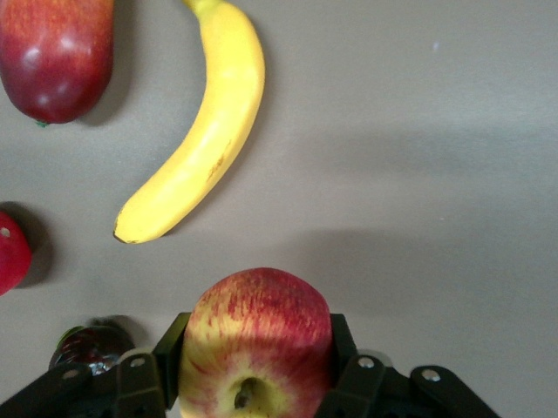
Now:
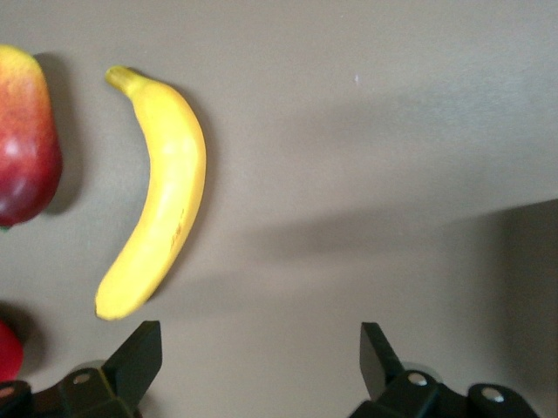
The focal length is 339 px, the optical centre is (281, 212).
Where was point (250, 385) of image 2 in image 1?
hidden
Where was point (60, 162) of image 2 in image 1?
[111, 68]
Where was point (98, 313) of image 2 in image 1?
[116, 235]
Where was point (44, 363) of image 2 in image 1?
[48, 277]
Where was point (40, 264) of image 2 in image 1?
[66, 174]
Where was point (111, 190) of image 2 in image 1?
[154, 111]
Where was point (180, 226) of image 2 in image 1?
[222, 157]
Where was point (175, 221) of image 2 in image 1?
[219, 151]
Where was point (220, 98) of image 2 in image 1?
[288, 38]
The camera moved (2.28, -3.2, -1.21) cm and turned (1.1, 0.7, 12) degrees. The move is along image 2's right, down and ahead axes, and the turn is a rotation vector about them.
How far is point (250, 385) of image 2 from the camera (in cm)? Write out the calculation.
In image 1: hidden, so can't triangulate
Depth by eye: about 29.5 cm
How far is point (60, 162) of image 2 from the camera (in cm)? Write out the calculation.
In image 1: (111, 68)
Lens distortion: small
Without the rotation = (111, 68) rotated by (-1.1, -0.7, -12) degrees = (81, 113)
Disparity in y = 113 - 162 = -49 px
Pixels from centre = 113 - 212 = -99 px
Depth = (focal length * move down - pixels from centre * move ahead) / disparity = (339 * (-3.2) - (-99) * (-1.21)) / (-49) = (-1084.8 - 119.79) / (-49) = -1204.59 / (-49) = 24.6 cm
